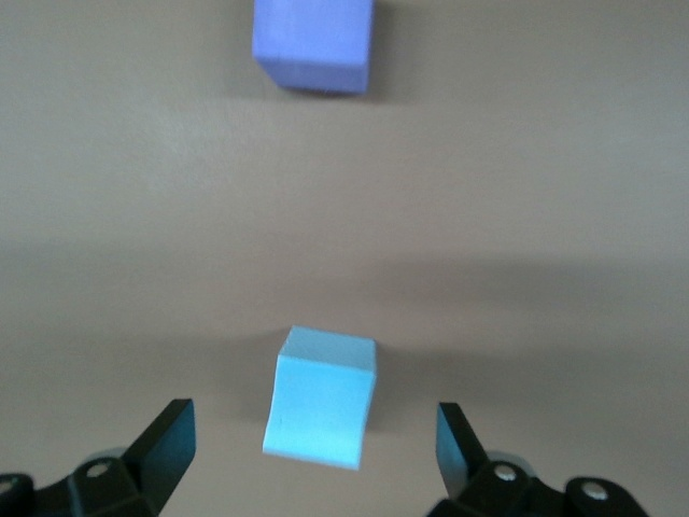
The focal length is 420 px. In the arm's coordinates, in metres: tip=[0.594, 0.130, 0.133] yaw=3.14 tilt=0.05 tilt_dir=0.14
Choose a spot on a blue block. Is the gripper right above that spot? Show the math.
Blue block: pixel (326, 368)
Where the gripper would land: (339, 320)
Offset right in the picture ≈ -0.005 m
Offset up in the picture ≈ -0.014 m
Picture right, in the arm's axes = (cos(yaw), sin(yaw)) = (cos(3.14), sin(3.14)) = (-1.000, 0.002)
Picture up, in the arm's axes = (-sin(yaw), cos(yaw)) = (-0.002, -1.000)
Move = offset right × picture right + offset up × picture up = -0.005 × (-1.000, 0.002) + (-0.014) × (-0.002, -1.000) = (0.005, 0.014) m
Goal = tip + move = (0.594, 0.130) + (0.005, 0.014) = (0.599, 0.144) m
Length of the move = √(0.005² + 0.014²) = 0.015 m
Lined up (within 0.02 m)? 0.015 < 0.02, so yes
